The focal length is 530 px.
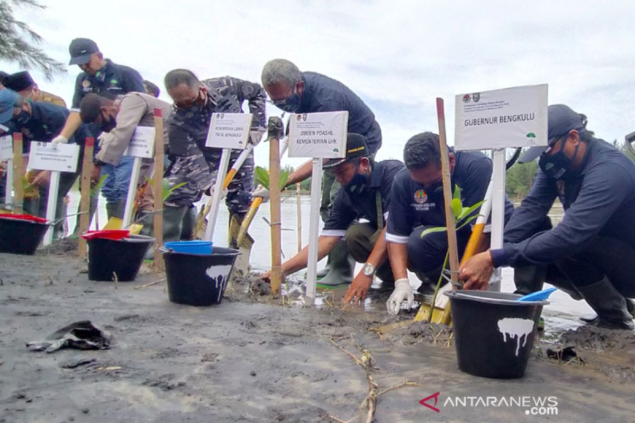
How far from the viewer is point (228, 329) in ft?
8.54

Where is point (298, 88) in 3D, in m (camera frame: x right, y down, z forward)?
(-0.15, -0.99, 4.24)

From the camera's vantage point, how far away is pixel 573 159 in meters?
2.91

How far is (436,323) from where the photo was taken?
8.95ft

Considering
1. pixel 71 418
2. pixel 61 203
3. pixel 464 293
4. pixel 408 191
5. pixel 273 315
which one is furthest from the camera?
pixel 61 203

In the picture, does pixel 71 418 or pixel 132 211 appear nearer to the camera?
pixel 71 418

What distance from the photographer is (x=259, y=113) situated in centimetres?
506

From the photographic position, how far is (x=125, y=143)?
4.54 metres

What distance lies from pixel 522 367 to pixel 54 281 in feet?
10.2

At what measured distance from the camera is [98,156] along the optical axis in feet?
15.2

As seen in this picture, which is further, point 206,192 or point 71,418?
point 206,192

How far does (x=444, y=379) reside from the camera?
201 cm

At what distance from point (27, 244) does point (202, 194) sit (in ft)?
5.35

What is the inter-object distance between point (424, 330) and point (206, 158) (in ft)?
10.6

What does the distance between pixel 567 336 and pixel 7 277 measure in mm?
3563

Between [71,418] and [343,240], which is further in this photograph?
[343,240]

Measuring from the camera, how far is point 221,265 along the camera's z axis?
312cm

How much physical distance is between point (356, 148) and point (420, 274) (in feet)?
3.79

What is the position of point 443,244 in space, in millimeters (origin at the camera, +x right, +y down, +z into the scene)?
(854, 225, 3586)

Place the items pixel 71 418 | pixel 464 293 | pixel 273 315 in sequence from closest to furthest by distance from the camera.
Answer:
pixel 71 418 < pixel 464 293 < pixel 273 315

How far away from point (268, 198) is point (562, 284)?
224 cm

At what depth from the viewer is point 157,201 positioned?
13.3 ft

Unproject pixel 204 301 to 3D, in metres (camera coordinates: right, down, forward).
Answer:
(-0.67, 0.53, 3.13)
